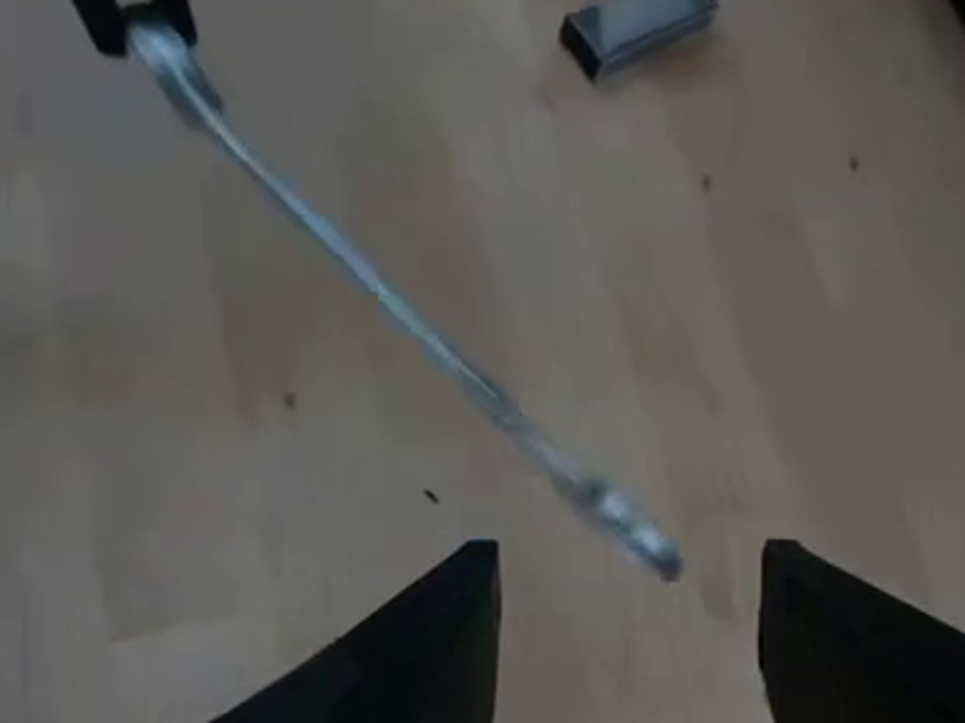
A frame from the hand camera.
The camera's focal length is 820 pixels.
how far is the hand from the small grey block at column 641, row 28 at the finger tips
~267 mm
